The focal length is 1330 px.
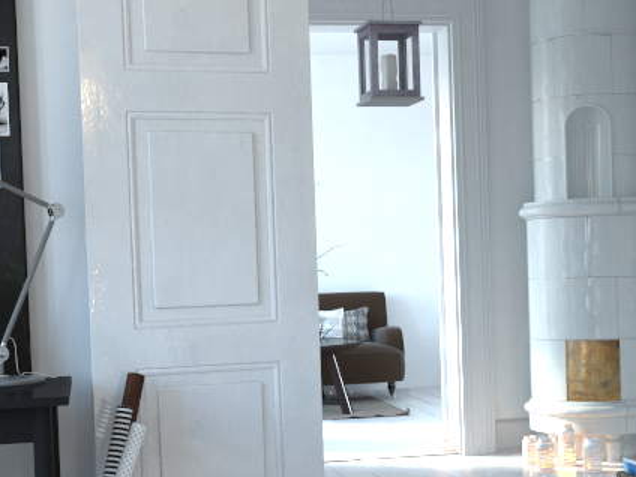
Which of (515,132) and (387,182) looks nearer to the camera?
(515,132)

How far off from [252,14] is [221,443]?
123 cm

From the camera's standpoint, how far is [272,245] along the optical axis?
386 cm

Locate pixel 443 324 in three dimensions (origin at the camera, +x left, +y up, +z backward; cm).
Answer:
(-70, -48, -743)

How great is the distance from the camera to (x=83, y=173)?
371cm

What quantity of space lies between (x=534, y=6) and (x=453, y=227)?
4.03ft

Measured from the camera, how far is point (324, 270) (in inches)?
437

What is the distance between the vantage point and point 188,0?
3.81 metres

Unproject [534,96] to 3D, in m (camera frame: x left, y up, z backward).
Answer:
(-1.14, 0.74, -7.00)

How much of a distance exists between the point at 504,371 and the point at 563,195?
106cm

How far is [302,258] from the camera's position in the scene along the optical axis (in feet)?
12.8

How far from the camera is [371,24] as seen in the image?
17.8 feet

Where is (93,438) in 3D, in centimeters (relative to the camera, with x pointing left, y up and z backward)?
(62, -56, -370)

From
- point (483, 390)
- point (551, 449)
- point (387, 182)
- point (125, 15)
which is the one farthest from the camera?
point (387, 182)

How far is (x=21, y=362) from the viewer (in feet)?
12.4

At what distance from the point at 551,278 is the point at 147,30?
3544 millimetres

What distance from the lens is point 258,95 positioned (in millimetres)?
3866

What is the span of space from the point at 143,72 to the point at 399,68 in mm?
1882

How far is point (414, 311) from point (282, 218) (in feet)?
24.4

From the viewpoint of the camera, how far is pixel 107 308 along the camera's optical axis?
3.70 meters

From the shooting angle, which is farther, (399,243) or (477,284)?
(399,243)

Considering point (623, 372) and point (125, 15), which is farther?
point (623, 372)

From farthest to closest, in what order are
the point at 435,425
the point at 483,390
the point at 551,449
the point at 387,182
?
the point at 387,182 > the point at 435,425 > the point at 483,390 > the point at 551,449
